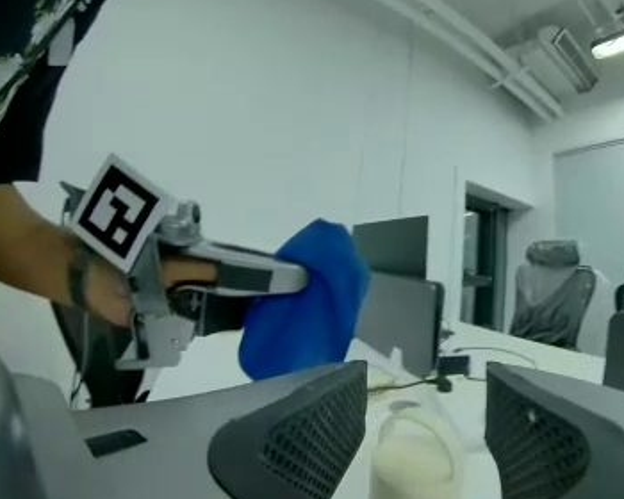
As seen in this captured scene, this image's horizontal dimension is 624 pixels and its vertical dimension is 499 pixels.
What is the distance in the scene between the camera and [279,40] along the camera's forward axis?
1406 millimetres

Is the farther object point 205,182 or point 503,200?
point 503,200

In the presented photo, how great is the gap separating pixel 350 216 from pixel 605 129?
246.1 centimetres

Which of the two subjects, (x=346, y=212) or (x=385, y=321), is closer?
(x=385, y=321)

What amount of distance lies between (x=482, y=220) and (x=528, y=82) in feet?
4.60

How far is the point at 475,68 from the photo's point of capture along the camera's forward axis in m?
1.83

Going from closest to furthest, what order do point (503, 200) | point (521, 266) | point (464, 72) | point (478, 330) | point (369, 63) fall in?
1. point (478, 330)
2. point (521, 266)
3. point (369, 63)
4. point (464, 72)
5. point (503, 200)

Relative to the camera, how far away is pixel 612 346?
18.9 cm

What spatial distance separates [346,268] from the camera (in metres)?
0.25

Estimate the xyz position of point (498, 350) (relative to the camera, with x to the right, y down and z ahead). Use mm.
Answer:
(607, 367, 741)

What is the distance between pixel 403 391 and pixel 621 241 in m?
2.38

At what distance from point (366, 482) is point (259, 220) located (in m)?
1.26

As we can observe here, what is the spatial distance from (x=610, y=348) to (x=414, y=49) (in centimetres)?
225.6

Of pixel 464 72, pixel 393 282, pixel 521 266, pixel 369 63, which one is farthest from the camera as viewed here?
pixel 464 72

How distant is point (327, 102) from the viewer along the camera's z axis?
59.20 inches

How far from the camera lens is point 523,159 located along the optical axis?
2.01 meters

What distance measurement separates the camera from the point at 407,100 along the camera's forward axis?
1.65m

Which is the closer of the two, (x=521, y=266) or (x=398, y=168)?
(x=521, y=266)

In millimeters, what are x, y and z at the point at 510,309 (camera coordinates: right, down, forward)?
(1976, 667, 2215)

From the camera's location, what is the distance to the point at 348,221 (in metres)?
1.56

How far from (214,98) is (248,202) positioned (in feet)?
1.85

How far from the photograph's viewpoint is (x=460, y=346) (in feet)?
2.64

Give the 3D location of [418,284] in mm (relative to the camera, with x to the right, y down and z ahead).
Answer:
(249, 87, 612)
